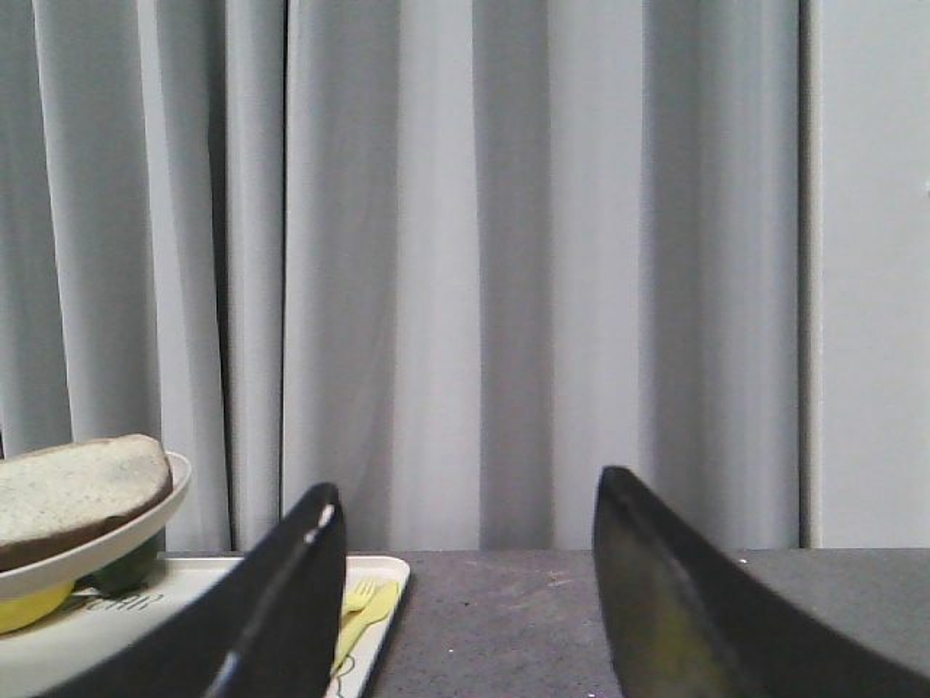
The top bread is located 44.5 centimetres from the end effector's fingertips.
